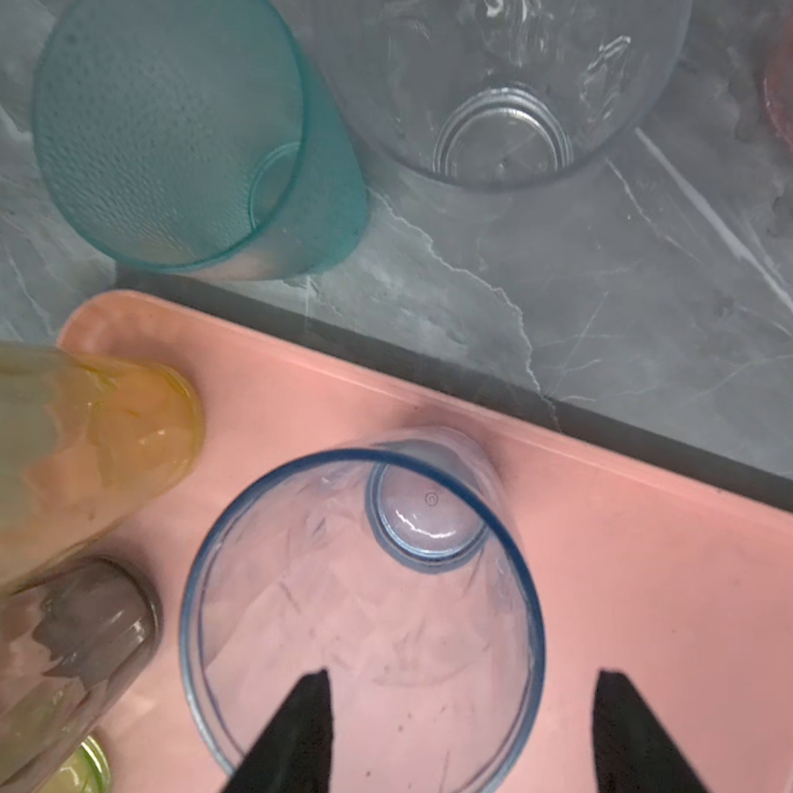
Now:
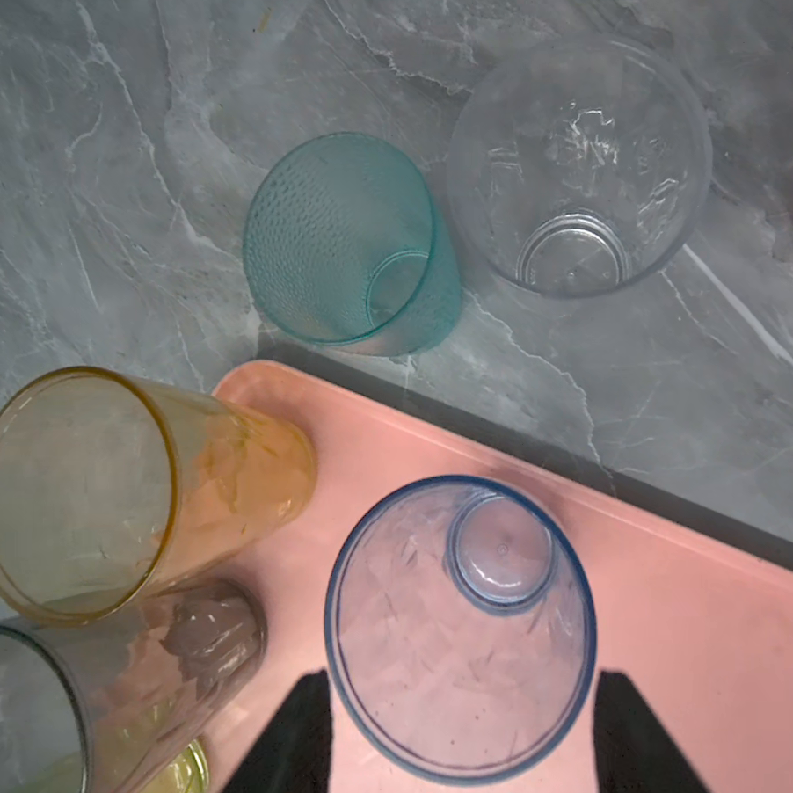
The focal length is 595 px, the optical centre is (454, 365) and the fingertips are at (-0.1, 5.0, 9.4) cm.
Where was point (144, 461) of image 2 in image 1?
out of view
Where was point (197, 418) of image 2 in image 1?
out of view
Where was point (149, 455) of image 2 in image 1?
out of view
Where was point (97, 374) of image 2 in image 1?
out of view
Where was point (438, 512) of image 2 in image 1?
[351, 467]
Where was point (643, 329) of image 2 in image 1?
[587, 231]
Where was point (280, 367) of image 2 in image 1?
[144, 298]
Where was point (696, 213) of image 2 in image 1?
[660, 79]
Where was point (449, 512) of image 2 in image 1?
[366, 462]
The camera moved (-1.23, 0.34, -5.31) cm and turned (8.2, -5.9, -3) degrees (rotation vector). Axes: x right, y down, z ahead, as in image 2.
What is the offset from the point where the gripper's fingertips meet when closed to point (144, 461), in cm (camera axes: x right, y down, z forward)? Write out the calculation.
In image 1: out of view, so can't triangulate
Depth ~ 20.7 cm
Right of the camera ~ -10.9 cm
Down from the camera ~ 3.2 cm
From the fingertips = (right, down, depth) - fingertips = (-10.9, 3.2, 20.7) - (-0.1, 5.0, 9.4) = (-10.8, -1.8, 11.3) cm
Between the fingers? no
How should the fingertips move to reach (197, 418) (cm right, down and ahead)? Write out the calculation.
In image 1: out of view, so can't triangulate
Depth ~ 22.5 cm
Right of the camera = (x - centre x) * depth / focal length = (197 - 454) * 22.5 / 595 = -9.7 cm
Down from the camera = (y - centre y) * depth / focal length = (418 - 365) * 22.5 / 595 = 2.0 cm
From the fingertips = (right, down, depth) - fingertips = (-9.7, 2.0, 22.5) - (-0.1, 5.0, 9.4) = (-9.6, -3.0, 13.1) cm
Between the fingers? no
